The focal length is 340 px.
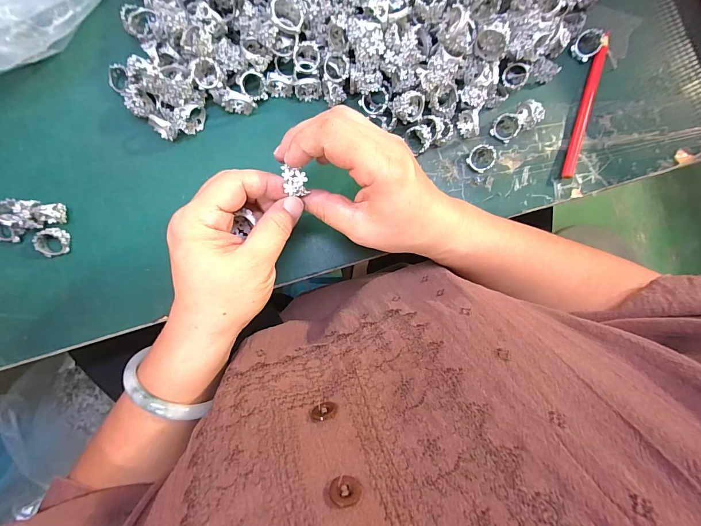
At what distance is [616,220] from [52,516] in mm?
1390

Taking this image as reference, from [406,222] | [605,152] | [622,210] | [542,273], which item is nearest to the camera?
[406,222]

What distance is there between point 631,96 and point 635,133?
0.036 m

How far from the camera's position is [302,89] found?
293 millimetres

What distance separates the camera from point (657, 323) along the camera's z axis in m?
0.189

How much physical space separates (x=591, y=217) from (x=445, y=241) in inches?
46.65

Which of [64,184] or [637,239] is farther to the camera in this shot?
[637,239]

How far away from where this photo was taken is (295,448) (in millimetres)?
153

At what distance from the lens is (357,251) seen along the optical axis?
29.3 cm

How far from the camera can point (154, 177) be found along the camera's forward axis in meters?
0.289

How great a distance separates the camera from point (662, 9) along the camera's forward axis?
31.8 centimetres

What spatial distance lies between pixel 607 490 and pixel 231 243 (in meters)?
0.206

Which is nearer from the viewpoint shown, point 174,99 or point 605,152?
point 174,99

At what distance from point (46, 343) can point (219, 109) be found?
23.8 cm

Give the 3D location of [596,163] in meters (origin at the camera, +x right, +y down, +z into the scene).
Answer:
(0.226, -0.092, 0.311)

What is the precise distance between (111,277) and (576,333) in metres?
0.336

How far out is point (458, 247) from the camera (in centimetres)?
23.4

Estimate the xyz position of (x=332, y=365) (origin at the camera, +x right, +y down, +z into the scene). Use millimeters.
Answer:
(-10, 60, 199)

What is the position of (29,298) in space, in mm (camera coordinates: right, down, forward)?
(-262, 29, 276)

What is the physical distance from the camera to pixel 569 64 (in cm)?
31.3

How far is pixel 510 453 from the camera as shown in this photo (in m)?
0.137

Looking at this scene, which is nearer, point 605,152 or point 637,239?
point 605,152

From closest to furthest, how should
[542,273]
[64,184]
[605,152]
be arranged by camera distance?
[542,273]
[64,184]
[605,152]
